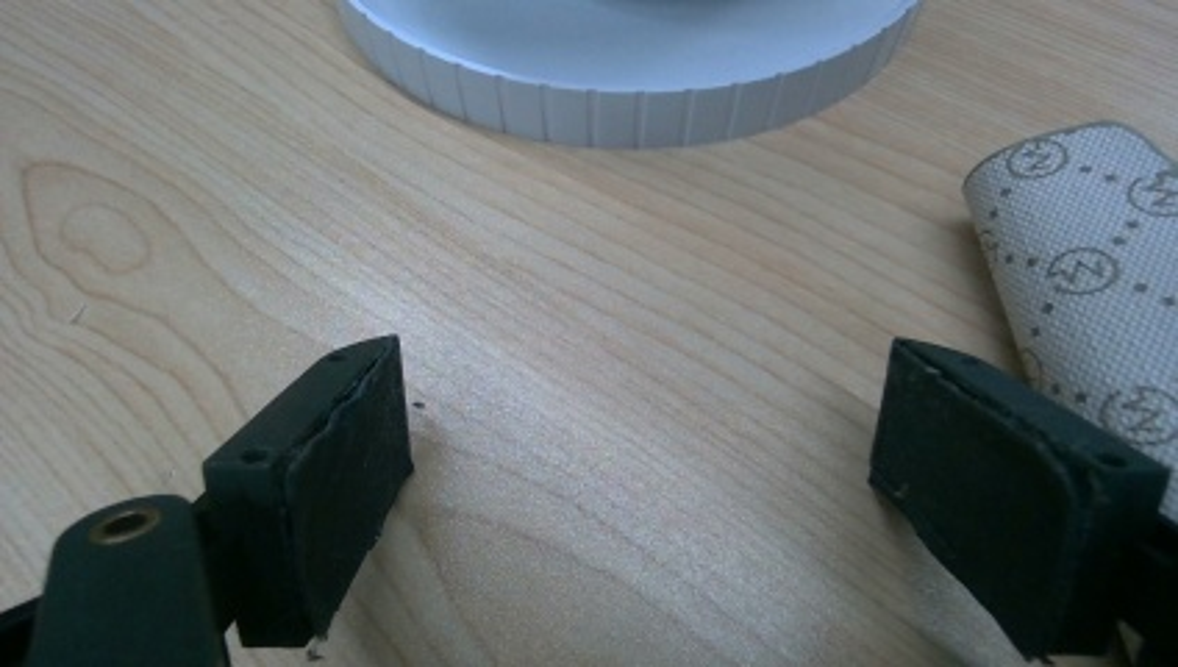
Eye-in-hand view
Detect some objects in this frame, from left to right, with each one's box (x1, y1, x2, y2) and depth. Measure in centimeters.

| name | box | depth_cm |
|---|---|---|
| white round plastic base | [339, 0, 920, 147] | 12.6 |
| beige patterned fabric case | [964, 122, 1178, 470] | 9.7 |

